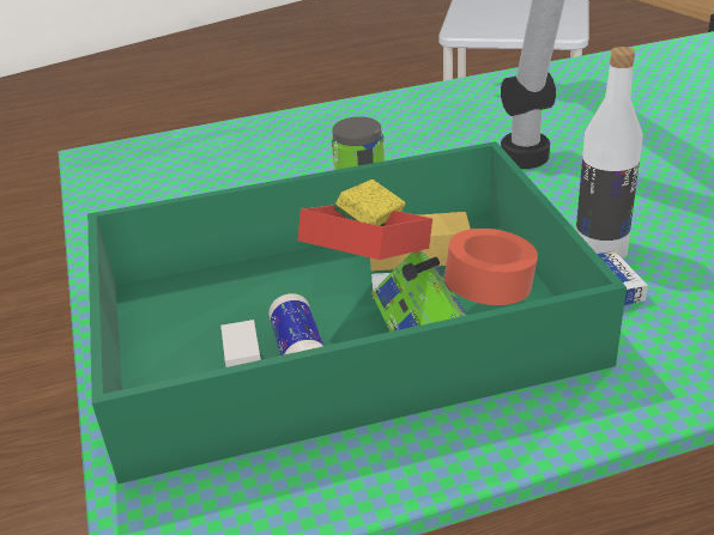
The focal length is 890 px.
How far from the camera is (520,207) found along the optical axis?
4.118 ft

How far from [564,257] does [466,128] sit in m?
0.570

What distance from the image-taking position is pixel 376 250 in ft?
3.488

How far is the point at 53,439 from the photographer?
1.995 metres

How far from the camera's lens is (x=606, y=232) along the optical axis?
1.227m

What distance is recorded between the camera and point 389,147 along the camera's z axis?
1.602 meters

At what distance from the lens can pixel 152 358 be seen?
114.5 cm

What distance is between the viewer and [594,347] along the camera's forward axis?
1049 millimetres

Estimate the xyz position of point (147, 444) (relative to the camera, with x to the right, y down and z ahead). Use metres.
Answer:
(-0.224, 0.191, 0.954)

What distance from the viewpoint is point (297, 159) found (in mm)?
1586

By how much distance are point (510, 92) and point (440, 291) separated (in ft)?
1.663

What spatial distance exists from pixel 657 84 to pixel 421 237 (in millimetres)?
868

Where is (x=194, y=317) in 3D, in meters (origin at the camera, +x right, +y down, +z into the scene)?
(-0.221, 0.069, 1.211)

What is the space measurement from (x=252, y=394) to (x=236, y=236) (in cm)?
39.2

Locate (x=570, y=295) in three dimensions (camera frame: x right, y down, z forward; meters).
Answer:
(0.244, 0.031, 1.004)

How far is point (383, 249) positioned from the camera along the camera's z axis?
1.067 meters
